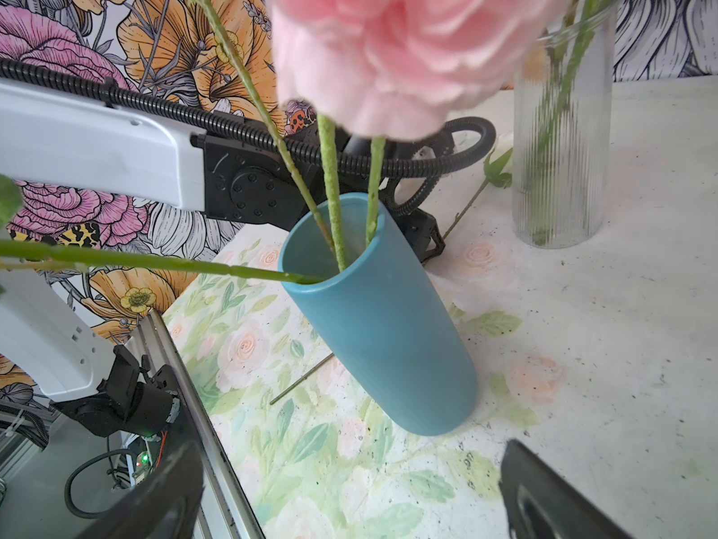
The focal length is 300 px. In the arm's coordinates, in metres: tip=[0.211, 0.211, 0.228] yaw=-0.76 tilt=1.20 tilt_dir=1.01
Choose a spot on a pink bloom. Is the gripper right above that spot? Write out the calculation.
Pink bloom: pixel (387, 62)
Going straight down, the gripper lands at: (469, 513)
Error right in the picture: about 0.046 m, ignoring height (the point only appears left of the landing spot because of the viewpoint)
Error up in the picture: about 0.042 m
Picture right, in the arm's axes = (cos(yaw), sin(yaw)) = (cos(-0.76), sin(-0.76)) = (0.725, -0.689)
Picture up, in the arm's axes = (-sin(yaw), cos(yaw)) = (0.689, 0.725)
Move = error right * picture right + error up * picture up = 0.046 * (0.725, -0.689) + 0.042 * (0.689, 0.725) = (0.062, -0.001) m
Goal = tip + move = (0.211, 0.211) + (0.062, -0.001) = (0.273, 0.210) m
Distance to move = sqrt(0.062^2 + (-0.001)^2) = 0.062 m
Lined up (within 0.02 m)? 0.062 >= 0.02, so no
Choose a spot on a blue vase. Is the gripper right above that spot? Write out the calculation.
Blue vase: pixel (375, 311)
Going straight down, the gripper lands at: (469, 513)
Error right in the picture: about 0.000 m
Error up in the picture: about 0.073 m
Picture right, in the arm's axes = (cos(yaw), sin(yaw)) = (cos(-0.76), sin(-0.76)) = (0.725, -0.689)
Picture up, in the arm's axes = (-sin(yaw), cos(yaw)) = (0.689, 0.725)
Move = error right * picture right + error up * picture up = 0.000 * (0.725, -0.689) + 0.073 * (0.689, 0.725) = (0.050, 0.053) m
Goal = tip + move = (0.211, 0.211) + (0.050, 0.053) = (0.261, 0.264) m
Distance to move = sqrt(0.050^2 + 0.053^2) = 0.073 m
Lined up (within 0.02 m)? 0.073 >= 0.02, so no
